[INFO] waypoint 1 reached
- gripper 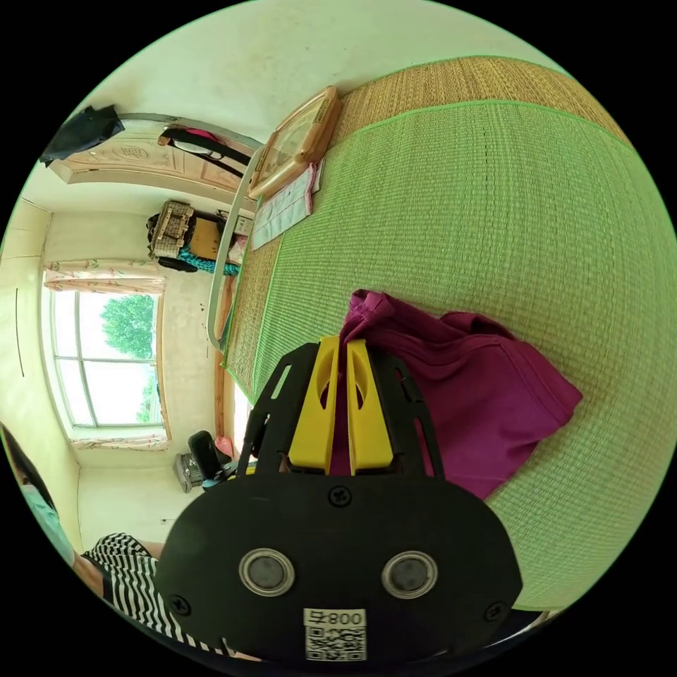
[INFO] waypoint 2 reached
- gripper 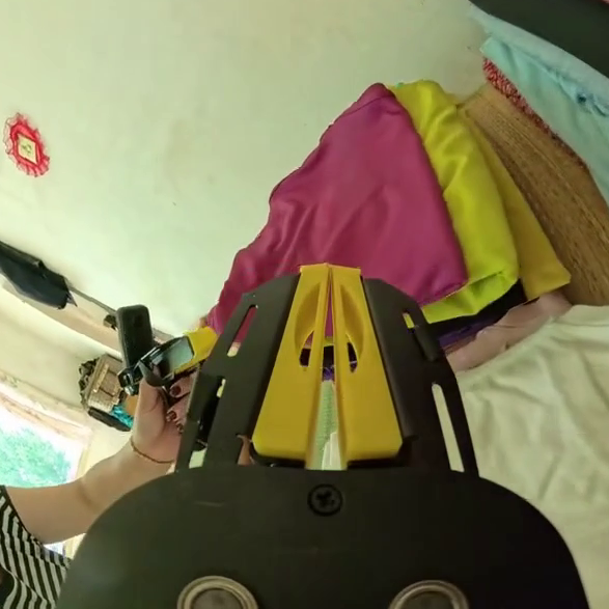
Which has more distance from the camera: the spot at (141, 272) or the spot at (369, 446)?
spot at (141, 272)
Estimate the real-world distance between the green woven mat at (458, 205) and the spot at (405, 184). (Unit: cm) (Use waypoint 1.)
9.6
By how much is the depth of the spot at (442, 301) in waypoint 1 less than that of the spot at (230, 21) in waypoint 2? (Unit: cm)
19.1
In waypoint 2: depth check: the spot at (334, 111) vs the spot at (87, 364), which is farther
spot at (87, 364)
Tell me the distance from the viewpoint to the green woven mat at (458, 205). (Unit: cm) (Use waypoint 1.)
18.2
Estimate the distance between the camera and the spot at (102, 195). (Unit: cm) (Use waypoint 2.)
82.1
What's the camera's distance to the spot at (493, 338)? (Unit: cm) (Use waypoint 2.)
26.5
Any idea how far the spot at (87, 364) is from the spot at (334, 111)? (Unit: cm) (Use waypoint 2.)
321.2
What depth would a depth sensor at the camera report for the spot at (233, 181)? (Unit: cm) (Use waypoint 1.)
102.1
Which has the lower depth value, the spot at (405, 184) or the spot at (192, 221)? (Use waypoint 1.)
spot at (405, 184)
